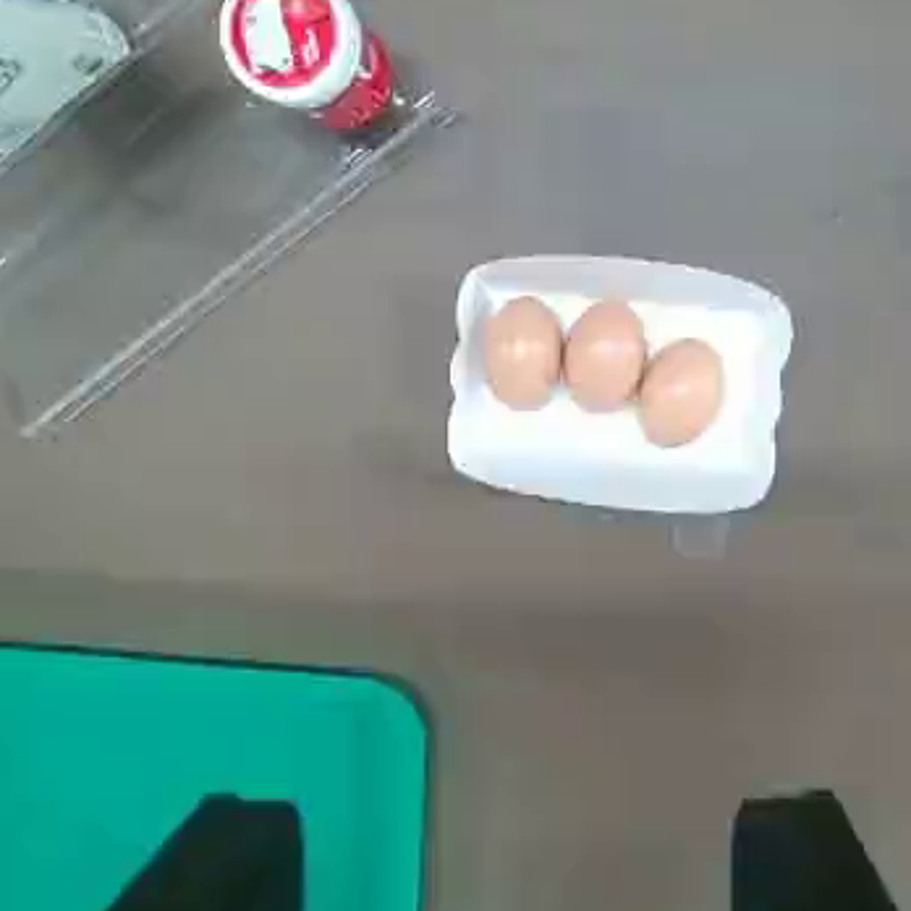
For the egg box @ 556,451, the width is 172 mm.
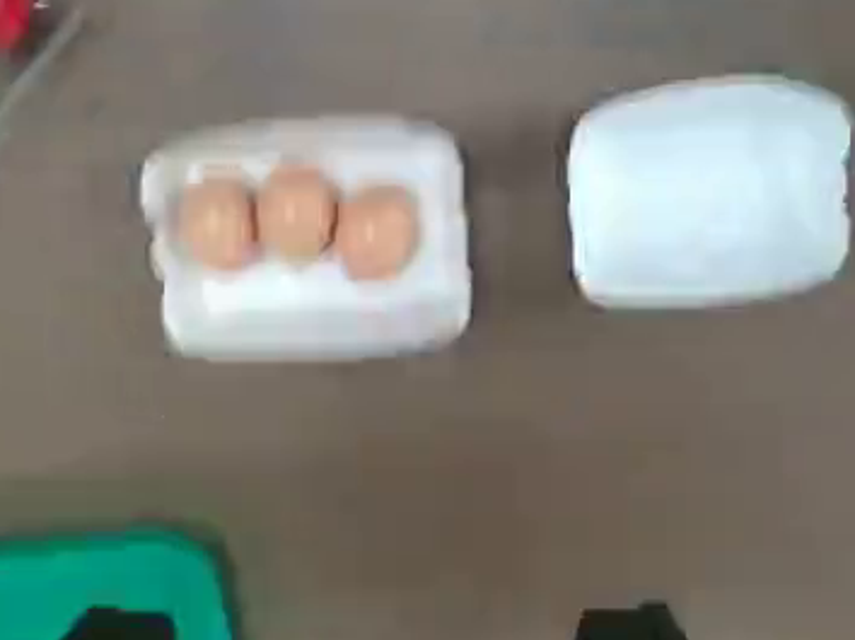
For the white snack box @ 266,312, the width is 175 mm.
